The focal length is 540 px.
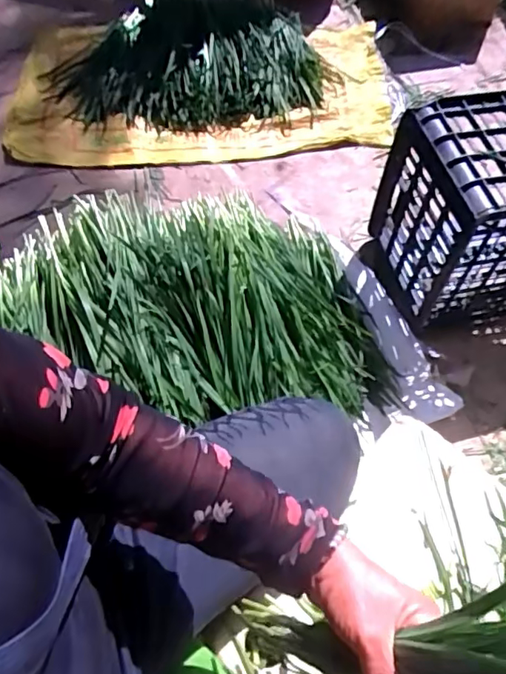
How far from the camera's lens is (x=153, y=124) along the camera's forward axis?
1245 millimetres

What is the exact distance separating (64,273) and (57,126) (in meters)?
0.542

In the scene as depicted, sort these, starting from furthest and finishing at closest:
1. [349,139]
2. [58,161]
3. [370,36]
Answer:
[370,36], [349,139], [58,161]

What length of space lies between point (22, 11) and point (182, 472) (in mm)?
1406

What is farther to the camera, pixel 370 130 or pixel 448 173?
pixel 370 130

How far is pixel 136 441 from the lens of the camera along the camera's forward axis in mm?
366

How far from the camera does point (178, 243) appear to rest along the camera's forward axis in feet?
2.838

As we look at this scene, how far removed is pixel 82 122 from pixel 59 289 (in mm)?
548

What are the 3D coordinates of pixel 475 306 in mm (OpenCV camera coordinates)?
(412, -57, 984)

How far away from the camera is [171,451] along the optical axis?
0.372 metres

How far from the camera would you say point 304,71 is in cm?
130.6

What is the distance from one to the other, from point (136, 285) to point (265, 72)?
741 mm

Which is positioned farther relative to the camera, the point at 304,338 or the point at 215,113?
the point at 215,113

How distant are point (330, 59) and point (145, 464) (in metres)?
1.357

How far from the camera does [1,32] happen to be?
4.346ft

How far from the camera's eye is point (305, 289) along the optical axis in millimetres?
925

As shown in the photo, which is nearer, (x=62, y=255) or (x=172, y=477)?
(x=172, y=477)

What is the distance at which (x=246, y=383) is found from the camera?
0.810 meters

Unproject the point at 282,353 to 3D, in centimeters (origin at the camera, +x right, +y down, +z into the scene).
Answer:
(4.7, 2.7, 85.2)

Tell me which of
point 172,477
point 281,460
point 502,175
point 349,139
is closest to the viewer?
point 172,477

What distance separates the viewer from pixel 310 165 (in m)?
1.242

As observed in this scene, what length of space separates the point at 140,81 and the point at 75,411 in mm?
1096

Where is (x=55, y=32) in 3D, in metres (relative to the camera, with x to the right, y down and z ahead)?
(-0.484, -0.746, 1.332)
